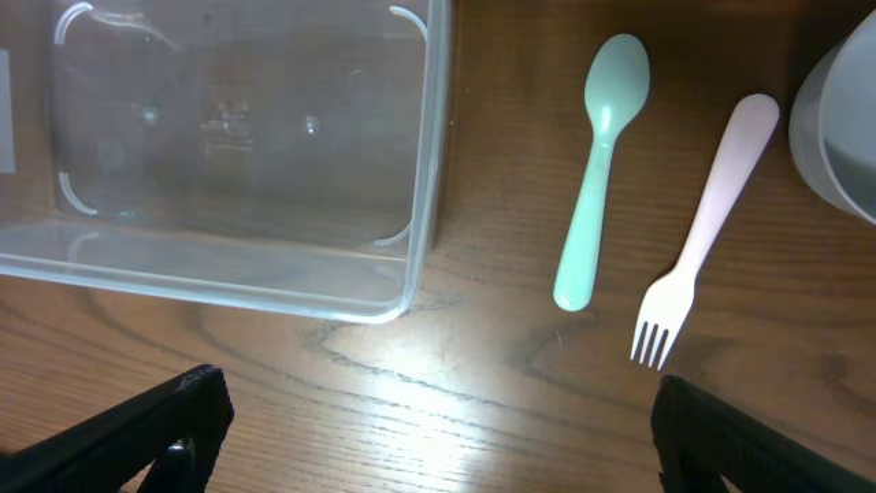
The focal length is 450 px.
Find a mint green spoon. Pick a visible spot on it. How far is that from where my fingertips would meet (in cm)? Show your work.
Where the fingertips would meet: pixel (433, 408), depth ≈ 9.5 cm
Mint green spoon: pixel (619, 80), depth ≈ 24.2 cm
Forward = object depth - fingertip depth = 24.2 - 9.5 = 14.7 cm
Right of the fingertips ≈ 10.2 cm
Down from the fingertips ≈ -12.5 cm
Straight-line distance = sqrt(forward^2 + right^2 + down^2) = sqrt(14.7^2 + 10.2^2 + (-12.5)^2) = 21.8 cm
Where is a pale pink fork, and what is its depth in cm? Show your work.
Position in the image: (667, 301)
Opposite edges: (639, 362), (764, 95)
Size in pixels = sqrt((764 - 639)^2 + (362 - 95)^2) = 295 px
Actual size ≈ 16.1 cm
Distance = focal length * actual size / size in pixels = 450 * 16.1 / 295 = 24.6 cm
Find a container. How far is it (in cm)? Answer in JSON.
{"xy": [223, 123], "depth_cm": 29.4}
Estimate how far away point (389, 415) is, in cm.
30.0
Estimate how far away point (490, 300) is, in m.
0.279
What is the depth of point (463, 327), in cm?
28.4
